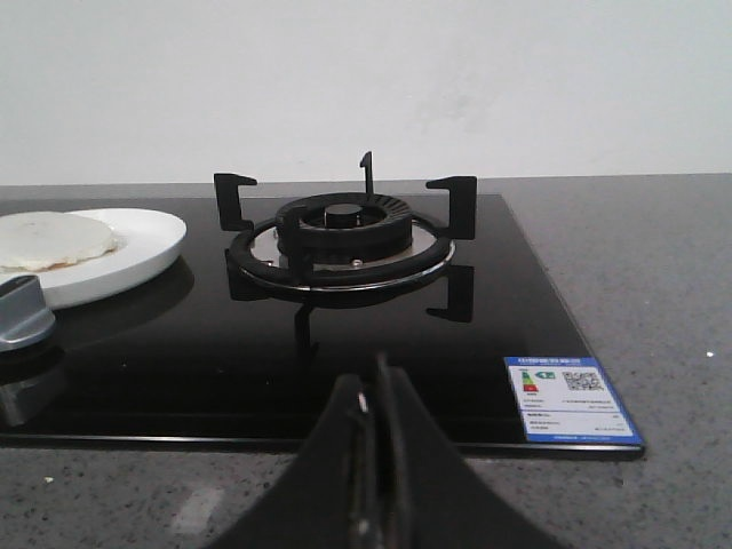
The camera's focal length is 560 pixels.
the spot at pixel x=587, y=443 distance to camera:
23.5 centimetres
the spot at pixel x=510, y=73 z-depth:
65.4 centimetres
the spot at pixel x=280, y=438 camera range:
24.6 centimetres
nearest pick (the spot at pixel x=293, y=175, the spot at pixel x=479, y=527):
the spot at pixel x=479, y=527
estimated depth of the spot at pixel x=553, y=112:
66.7 centimetres
